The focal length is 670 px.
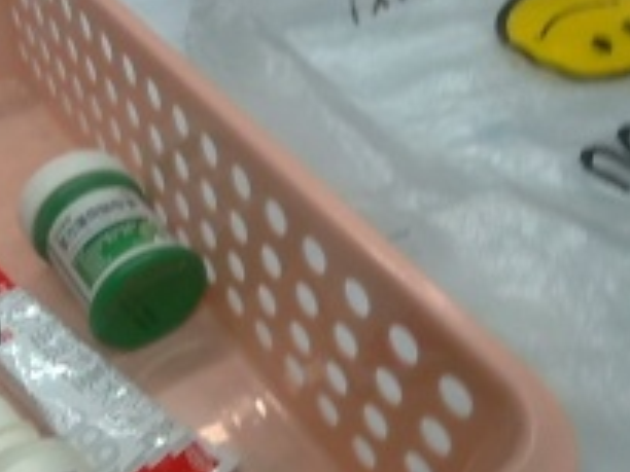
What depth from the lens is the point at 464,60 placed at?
34.2cm

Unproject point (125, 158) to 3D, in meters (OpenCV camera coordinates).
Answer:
(-0.066, -0.027, 0.231)

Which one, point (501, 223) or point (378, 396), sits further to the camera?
point (501, 223)

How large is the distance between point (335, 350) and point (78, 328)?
0.313 feet

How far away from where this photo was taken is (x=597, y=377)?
8.71 inches

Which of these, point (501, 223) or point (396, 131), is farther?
point (396, 131)

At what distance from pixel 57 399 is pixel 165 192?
71 millimetres

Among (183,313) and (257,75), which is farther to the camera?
(257,75)

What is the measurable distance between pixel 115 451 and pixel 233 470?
0.033 meters

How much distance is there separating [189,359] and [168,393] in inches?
0.53

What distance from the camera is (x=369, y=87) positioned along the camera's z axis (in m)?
0.320

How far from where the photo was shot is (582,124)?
313 mm

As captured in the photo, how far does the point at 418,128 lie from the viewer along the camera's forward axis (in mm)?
304

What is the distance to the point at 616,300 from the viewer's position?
0.800 ft

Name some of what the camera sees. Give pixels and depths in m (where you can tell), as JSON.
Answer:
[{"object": "clear plastic bag", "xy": [625, 115]}, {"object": "green-capped jar", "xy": [112, 251], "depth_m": 0.192}, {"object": "red-and-white tube", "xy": [100, 405], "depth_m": 0.185}, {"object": "pink perforated basket", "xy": [378, 347], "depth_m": 0.148}]

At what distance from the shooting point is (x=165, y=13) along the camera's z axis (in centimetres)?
35.5

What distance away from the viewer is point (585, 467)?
7.86 inches

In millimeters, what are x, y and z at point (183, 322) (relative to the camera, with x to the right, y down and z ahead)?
(-43, 28, 218)
